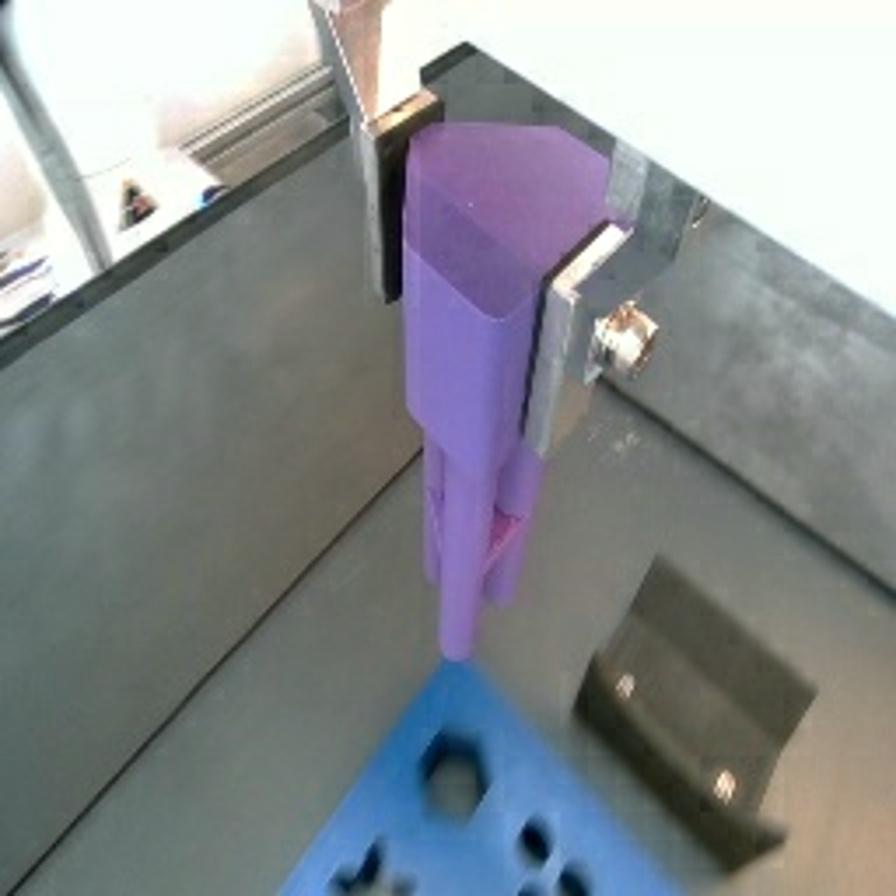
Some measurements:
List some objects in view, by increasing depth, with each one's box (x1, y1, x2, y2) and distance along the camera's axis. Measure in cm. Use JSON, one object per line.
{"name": "blue board with holes", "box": [280, 662, 679, 896], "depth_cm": 36.2}
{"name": "black metal bracket", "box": [574, 560, 816, 872], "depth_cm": 38.4}

